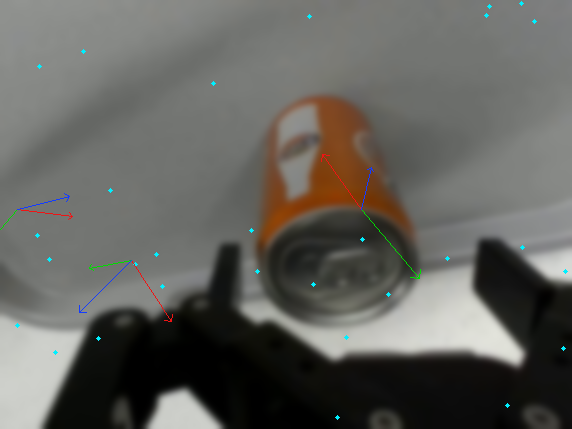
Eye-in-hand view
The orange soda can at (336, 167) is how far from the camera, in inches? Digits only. 6.1
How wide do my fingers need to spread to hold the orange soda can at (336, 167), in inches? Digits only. 1.9
